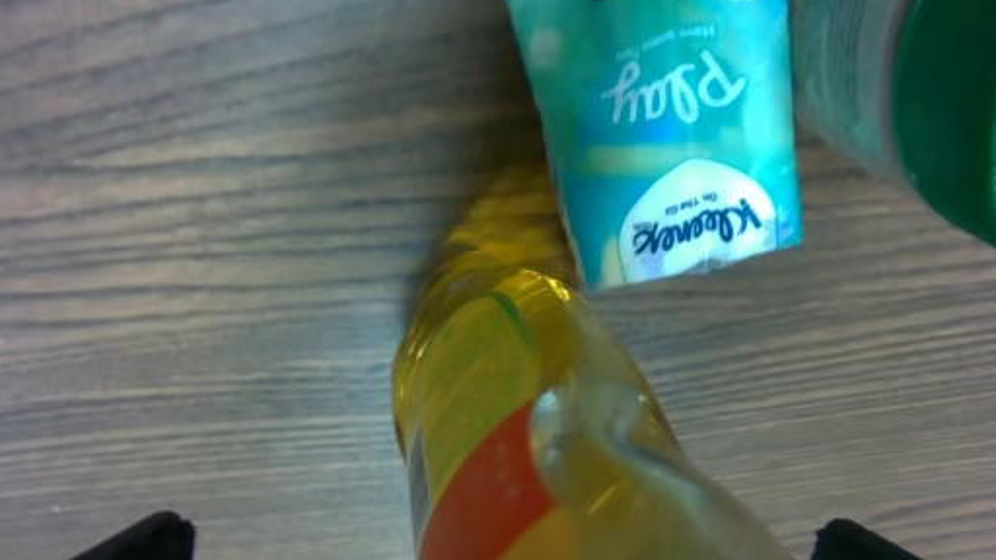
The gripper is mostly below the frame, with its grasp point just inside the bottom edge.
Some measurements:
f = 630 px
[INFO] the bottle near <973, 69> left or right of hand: Right
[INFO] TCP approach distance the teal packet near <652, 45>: 6 centimeters
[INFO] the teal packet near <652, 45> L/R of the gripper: Right
